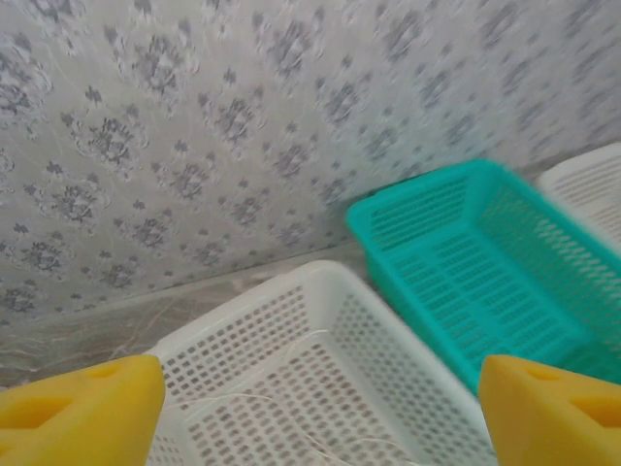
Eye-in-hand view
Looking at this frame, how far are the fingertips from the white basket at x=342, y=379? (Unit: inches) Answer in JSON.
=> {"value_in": 14.5}
